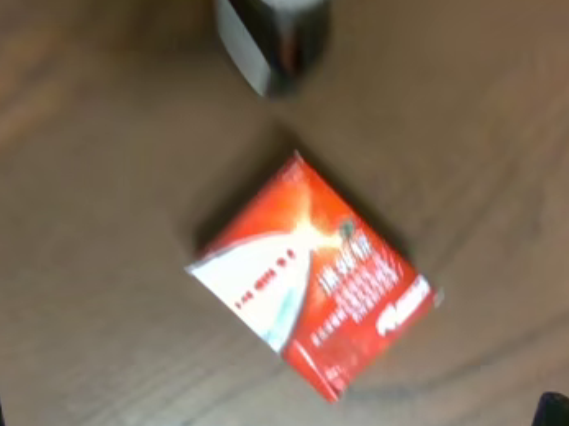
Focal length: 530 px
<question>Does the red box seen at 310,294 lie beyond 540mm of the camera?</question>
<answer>no</answer>
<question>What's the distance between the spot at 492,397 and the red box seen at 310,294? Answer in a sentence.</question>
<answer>The distance of the spot at 492,397 from the red box seen at 310,294 is about 121mm.</answer>
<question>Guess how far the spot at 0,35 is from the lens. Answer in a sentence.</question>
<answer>The distance from the camera to the spot at 0,35 is 247mm.</answer>
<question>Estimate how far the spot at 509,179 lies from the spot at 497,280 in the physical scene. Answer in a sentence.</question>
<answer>Between the spot at 497,280 and the spot at 509,179, the distance is 52mm.</answer>
